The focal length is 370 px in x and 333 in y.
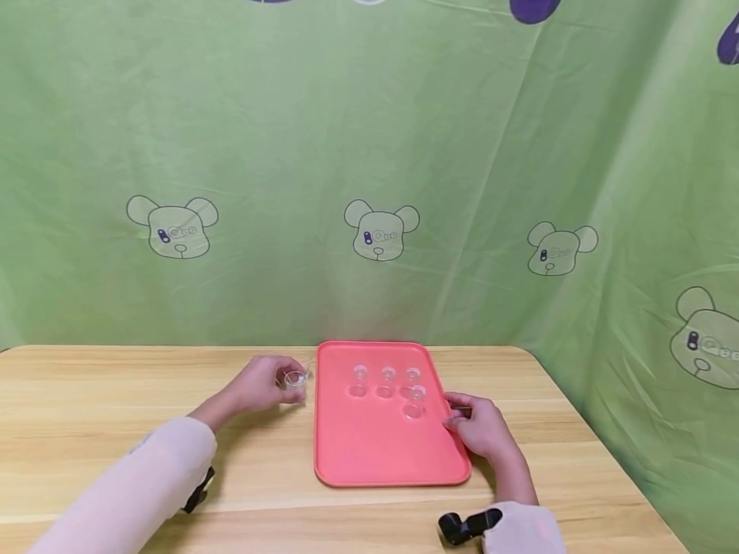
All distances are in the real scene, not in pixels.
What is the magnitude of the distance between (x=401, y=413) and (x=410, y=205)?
0.374 m

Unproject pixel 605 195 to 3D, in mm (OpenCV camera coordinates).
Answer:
(388, -149, 626)

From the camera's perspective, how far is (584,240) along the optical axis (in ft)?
2.180

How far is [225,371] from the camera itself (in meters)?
0.684

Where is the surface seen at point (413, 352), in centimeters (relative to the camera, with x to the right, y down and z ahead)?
(8.6, 16.4, 73.7)

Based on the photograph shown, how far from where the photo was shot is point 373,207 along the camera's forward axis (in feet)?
1.920

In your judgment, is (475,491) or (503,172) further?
(503,172)

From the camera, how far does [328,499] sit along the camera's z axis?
474 millimetres

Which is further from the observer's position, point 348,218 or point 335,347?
point 335,347

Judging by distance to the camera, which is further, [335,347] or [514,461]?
[335,347]

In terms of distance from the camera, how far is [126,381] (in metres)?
0.588

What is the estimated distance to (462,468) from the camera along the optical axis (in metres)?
0.532

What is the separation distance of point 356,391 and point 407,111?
49.3cm

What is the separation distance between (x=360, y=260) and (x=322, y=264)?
0.066 metres

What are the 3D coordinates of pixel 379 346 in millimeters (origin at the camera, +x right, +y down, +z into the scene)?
(19, 153, 744)

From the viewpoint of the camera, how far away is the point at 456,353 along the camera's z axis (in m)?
0.765

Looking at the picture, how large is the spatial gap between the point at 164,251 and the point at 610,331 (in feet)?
2.365

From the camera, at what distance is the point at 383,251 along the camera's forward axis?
2.078ft

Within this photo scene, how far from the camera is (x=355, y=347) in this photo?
73.4 cm

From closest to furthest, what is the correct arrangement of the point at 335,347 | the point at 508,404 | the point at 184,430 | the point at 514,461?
1. the point at 184,430
2. the point at 514,461
3. the point at 508,404
4. the point at 335,347

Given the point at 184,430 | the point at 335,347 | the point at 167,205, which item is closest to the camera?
the point at 184,430

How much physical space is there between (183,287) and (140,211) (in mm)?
157

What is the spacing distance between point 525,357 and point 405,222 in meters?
0.426
